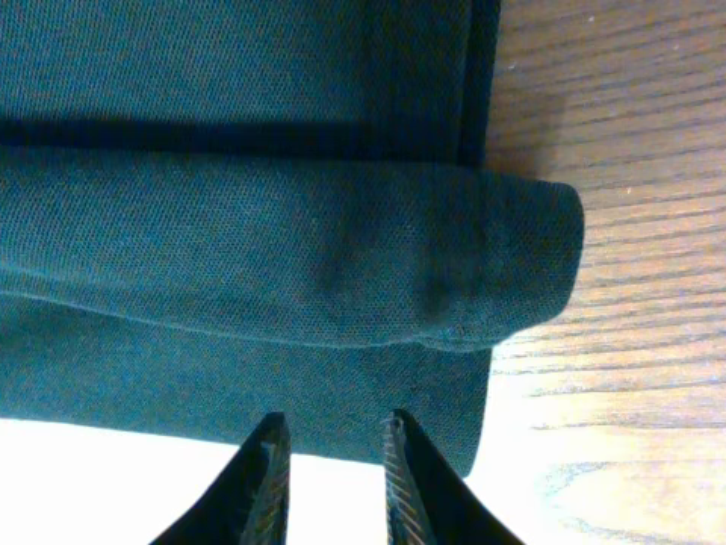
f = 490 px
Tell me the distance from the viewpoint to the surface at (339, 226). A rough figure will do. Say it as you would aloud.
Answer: Four inches.
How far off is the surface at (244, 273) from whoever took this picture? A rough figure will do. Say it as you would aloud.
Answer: Four inches.
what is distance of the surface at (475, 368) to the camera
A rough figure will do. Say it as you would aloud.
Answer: Five inches.
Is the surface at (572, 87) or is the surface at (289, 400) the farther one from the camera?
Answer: The surface at (289, 400).
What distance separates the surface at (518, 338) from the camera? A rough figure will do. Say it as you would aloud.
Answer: Five inches.
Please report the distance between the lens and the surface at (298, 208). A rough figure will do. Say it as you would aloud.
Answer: Four inches.
